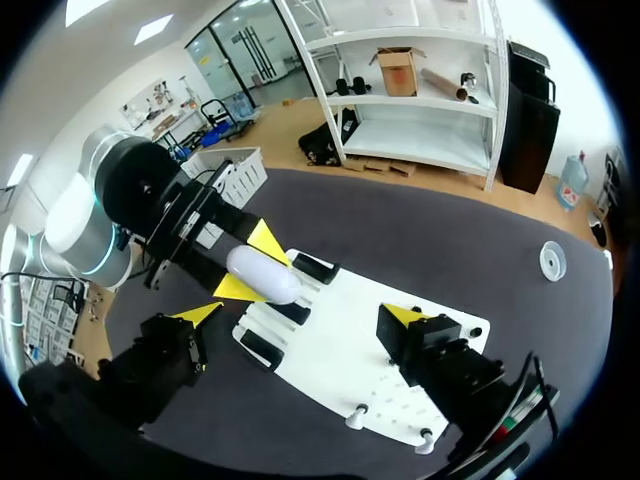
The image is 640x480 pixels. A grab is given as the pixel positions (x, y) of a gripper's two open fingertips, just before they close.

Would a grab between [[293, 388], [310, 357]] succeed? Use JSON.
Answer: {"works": false, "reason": "misses"}

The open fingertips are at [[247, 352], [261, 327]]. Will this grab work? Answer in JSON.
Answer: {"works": true}

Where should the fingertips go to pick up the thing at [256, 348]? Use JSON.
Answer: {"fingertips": [[260, 364], [277, 336]]}

